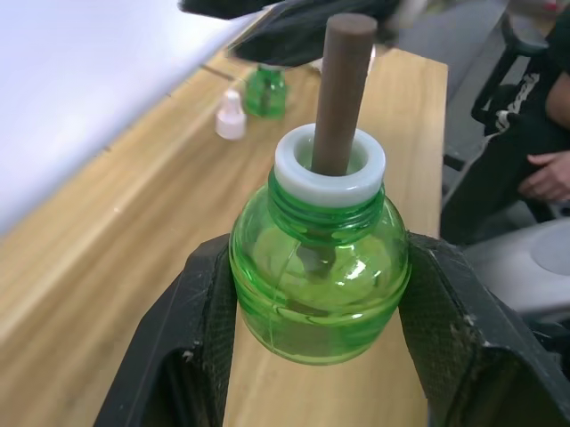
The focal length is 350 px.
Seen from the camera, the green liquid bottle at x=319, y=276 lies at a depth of 0.072 meters.
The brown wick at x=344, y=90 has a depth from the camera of 0.059 meters.
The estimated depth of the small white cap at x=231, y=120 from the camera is 0.318 meters.
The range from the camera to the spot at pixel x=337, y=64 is 0.057 meters.
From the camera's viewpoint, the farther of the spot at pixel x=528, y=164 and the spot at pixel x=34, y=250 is the spot at pixel x=528, y=164.
